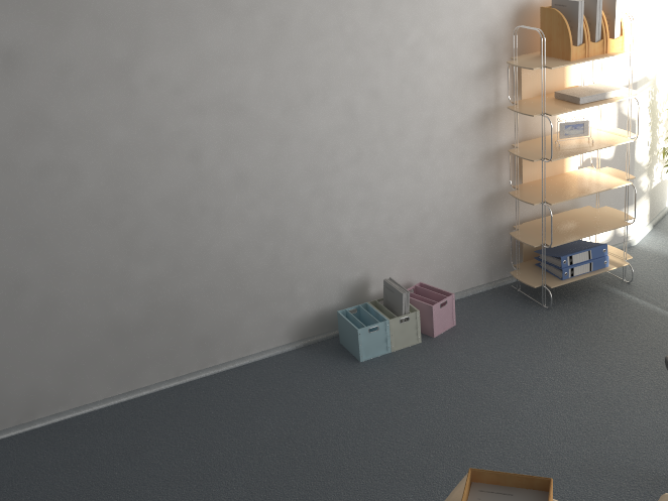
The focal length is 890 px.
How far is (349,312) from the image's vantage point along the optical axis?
484 centimetres

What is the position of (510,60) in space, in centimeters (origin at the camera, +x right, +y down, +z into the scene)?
(94, -101, 477)

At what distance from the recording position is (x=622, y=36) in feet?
15.5

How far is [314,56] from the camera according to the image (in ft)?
14.5

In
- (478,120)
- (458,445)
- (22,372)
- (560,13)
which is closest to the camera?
(458,445)

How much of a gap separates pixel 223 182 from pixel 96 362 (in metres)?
1.10

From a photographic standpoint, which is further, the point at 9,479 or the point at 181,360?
the point at 181,360

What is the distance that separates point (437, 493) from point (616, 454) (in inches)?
31.3

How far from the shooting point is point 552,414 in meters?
4.19

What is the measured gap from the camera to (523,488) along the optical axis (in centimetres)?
252

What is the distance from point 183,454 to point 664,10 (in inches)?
154

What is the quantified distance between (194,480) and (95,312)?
3.23 ft

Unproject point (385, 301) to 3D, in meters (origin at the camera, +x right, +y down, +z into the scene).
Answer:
(0.28, 0.28, 4.93)

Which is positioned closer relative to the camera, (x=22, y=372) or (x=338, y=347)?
(x=22, y=372)

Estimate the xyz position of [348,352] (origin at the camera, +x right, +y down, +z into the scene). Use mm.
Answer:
(77, 544, 4840)

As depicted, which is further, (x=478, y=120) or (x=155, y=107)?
(x=478, y=120)

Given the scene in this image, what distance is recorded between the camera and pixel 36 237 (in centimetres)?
411

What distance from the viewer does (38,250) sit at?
4.14 m

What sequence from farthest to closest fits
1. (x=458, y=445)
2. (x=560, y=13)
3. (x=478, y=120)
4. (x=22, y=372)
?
(x=478, y=120)
(x=560, y=13)
(x=22, y=372)
(x=458, y=445)

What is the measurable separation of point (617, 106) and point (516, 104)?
835mm

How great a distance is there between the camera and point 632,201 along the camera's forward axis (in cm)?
568

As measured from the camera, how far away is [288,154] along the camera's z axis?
4530mm

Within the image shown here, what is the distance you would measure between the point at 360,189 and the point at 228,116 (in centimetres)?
87
